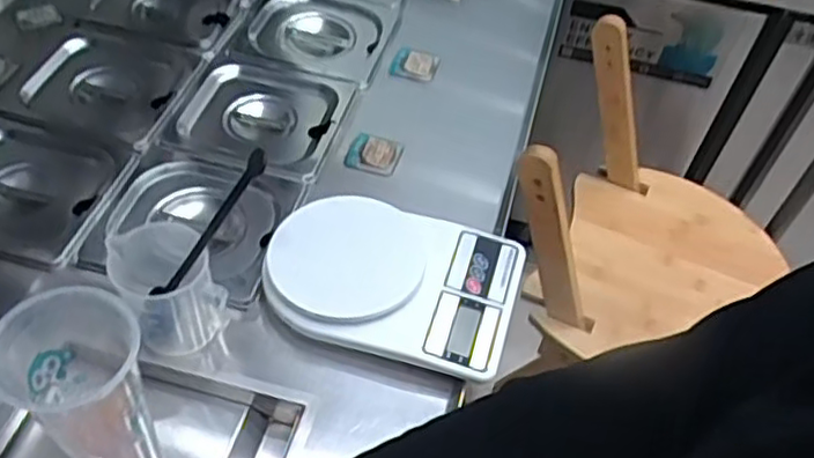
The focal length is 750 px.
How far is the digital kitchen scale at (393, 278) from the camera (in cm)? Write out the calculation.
Endpoints: (266, 248), (510, 315)
True size ≈ 22.1 cm
Apparent size = √((510 - 266)² + (315 - 248)²) = 253 px
Depth = focal length · true size / apparent size = 750 · 22.1 / 253 = 65.5 cm
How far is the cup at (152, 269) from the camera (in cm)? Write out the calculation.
Endpoints: (138, 226), (195, 354)
True size ≈ 11.1 cm
Apparent size = √((195 - 138)² + (354 - 226)²) = 140 px
Depth = focal length · true size / apparent size = 750 · 11.1 / 140 = 59.5 cm
